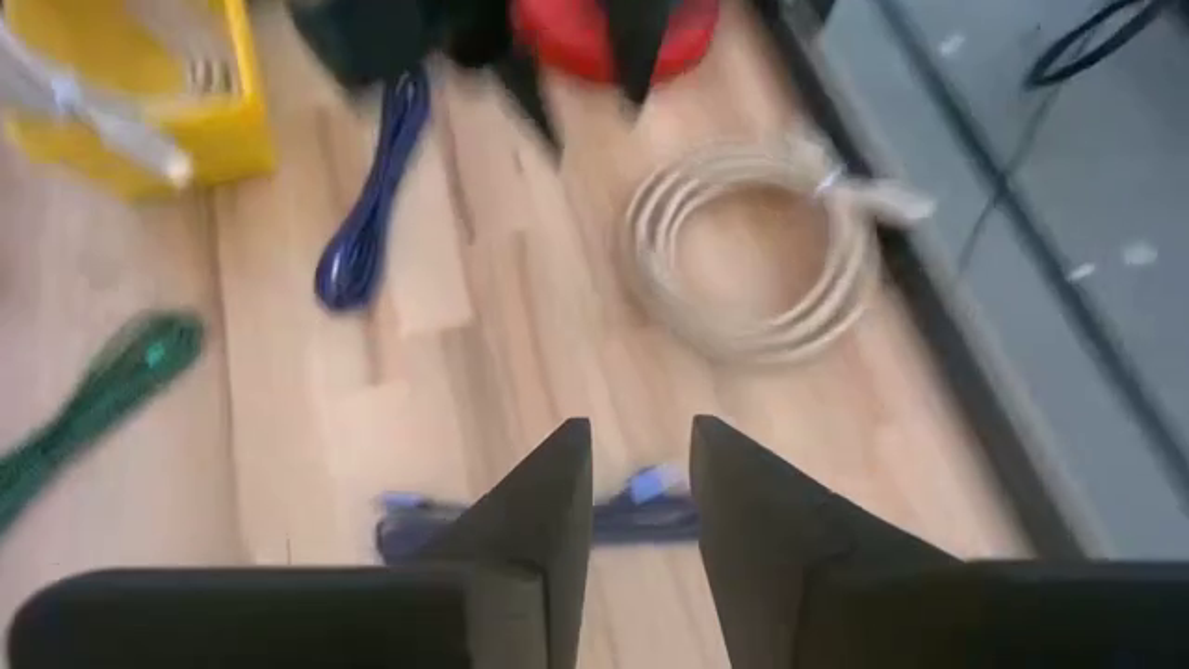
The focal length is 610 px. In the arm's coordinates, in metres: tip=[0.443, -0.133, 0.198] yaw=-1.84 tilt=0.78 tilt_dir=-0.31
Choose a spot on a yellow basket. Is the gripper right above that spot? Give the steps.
Yellow basket: at (80, 30)
Spot straight below the gripper: (591, 546)
Gap right in the image ≈ -0.308 m
Gap up in the image ≈ 0.280 m
Image right, in the arm's axes = (cos(yaw), sin(yaw)) = (cos(-1.84), sin(-1.84)) = (-0.266, -0.964)
Image up, in the arm's axes = (-sin(yaw), cos(yaw)) = (0.964, -0.266)
Move = gap right * image right + gap up * image up = -0.308 * (-0.266, -0.964) + 0.280 * (0.964, -0.266) = (0.352, 0.222) m
Target = tip + move = (0.443, -0.133) + (0.352, 0.222) = (0.795, 0.089) m
Length of the move = sqrt(0.352^2 + 0.222^2) = 0.416 m
Lined up (within 0.02 m)? 0.416 >= 0.02, so no
